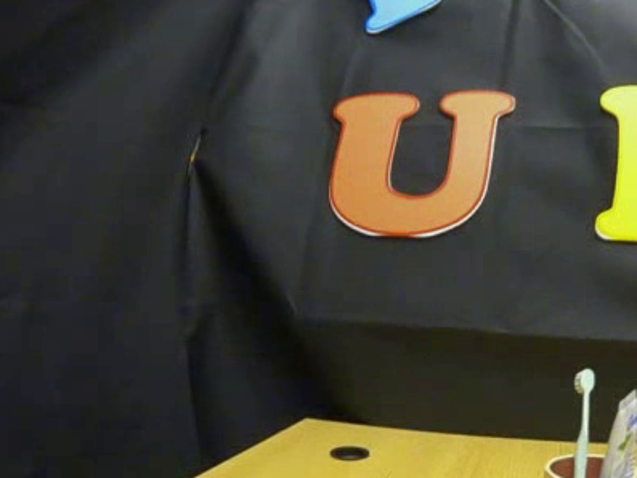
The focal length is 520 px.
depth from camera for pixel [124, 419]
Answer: Roughly 66.6 centimetres from the viewpoint.
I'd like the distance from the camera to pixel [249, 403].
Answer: 76.2 centimetres from the camera.
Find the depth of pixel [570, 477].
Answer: About 31.6 centimetres.
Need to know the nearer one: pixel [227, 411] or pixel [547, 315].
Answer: Pixel [547, 315] is nearer the lens.
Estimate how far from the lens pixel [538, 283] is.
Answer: Approximately 65.1 centimetres.
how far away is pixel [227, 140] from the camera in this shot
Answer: Its depth is about 83.0 centimetres.
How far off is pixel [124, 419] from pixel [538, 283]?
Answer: roughly 62.9 centimetres
